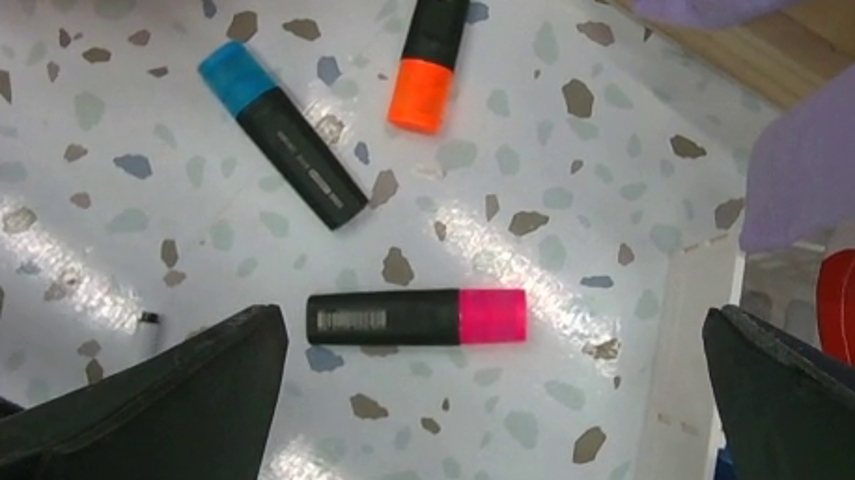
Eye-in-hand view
Taking horizontal pixel position as a number rising toward the right, does the orange highlighter seen at (439, 14) score higher than the blue cap seen at (232, 73)?
yes
Would it be false to say the orange highlighter seen at (439, 14) is to the right of the blue cap seen at (232, 73) from the camera's view?
no
If the photo were read like a map with north at the top, which of the blue cap seen at (232, 73) or the pink highlighter seen at (402, 316) would be further south?
the pink highlighter
Suppose the image is rotated 180 degrees. Which of the blue cap seen at (232, 73) or the pink highlighter seen at (402, 316) would end up nearer the bottom edge?
the blue cap
